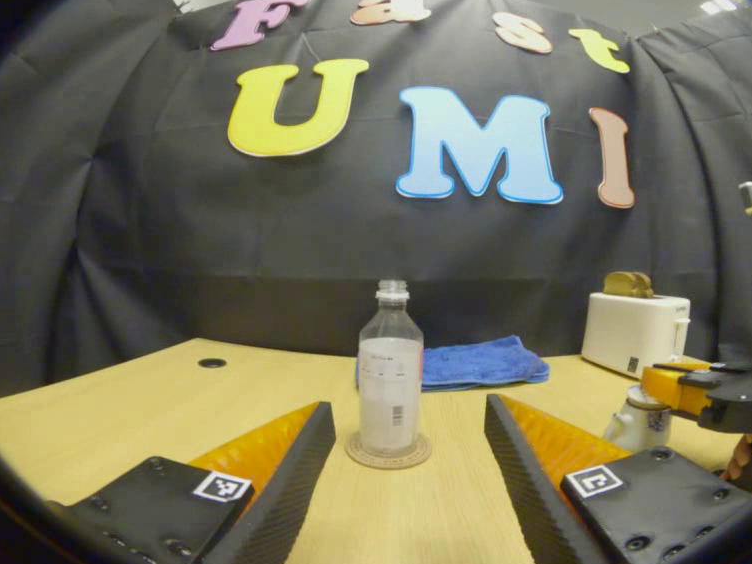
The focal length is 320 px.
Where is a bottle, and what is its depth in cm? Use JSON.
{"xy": [392, 345], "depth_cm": 28.9}
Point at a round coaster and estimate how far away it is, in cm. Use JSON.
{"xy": [383, 462], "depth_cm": 28.1}
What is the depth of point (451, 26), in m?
0.69
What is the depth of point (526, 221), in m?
0.67
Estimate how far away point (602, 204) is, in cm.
66.9
